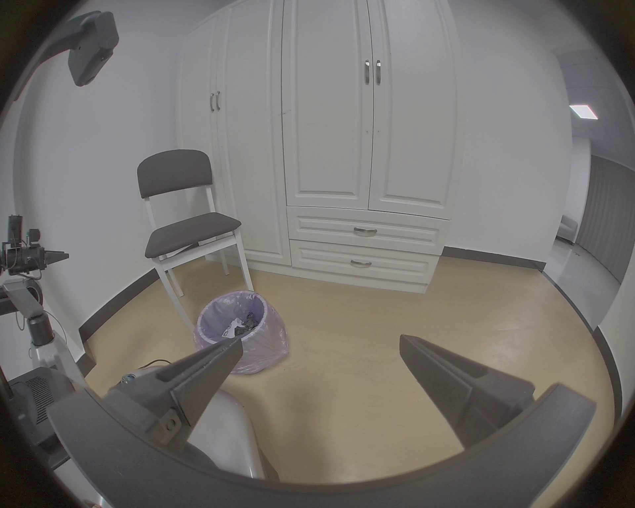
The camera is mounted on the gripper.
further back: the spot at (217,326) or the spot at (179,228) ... The spot at (179,228)
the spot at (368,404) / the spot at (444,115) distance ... 109.6 cm
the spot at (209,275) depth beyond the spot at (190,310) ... 28.7 cm
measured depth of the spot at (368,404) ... 42.7 cm
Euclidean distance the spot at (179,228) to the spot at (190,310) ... 45.2 cm
